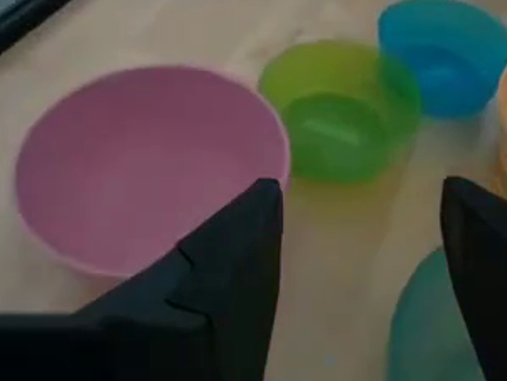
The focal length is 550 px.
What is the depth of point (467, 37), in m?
0.50
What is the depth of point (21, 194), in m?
0.28
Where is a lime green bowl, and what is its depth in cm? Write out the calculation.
Position in the image: (342, 93)
Edges: (319, 42), (374, 175)
Span in pixels = sqrt((374 - 319)^2 + (175 - 42)^2) = 144 px
True span ≈ 11.7 cm
Distance from the camera = focal length * true span / span in pixels = 550 * 11.7 / 144 = 44.7 cm
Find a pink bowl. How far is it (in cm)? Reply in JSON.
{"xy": [152, 145], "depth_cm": 36.9}
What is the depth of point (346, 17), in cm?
54.3
